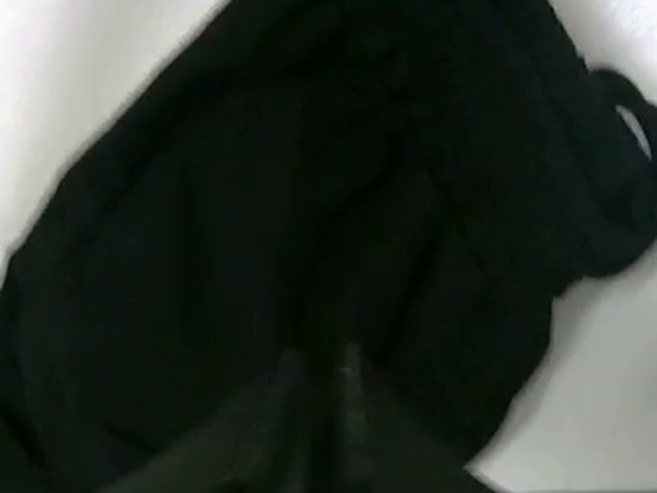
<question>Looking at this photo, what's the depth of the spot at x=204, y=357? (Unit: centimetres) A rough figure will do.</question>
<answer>28 cm</answer>
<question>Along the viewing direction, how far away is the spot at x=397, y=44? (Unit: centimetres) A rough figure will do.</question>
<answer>23 cm</answer>
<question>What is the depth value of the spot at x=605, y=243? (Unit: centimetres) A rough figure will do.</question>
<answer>21 cm</answer>
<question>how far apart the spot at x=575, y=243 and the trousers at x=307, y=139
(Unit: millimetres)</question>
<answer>88 mm</answer>
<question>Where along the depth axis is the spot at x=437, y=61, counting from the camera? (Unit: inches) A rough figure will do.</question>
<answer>9 in</answer>
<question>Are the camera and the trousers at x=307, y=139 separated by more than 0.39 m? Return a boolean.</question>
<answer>False</answer>
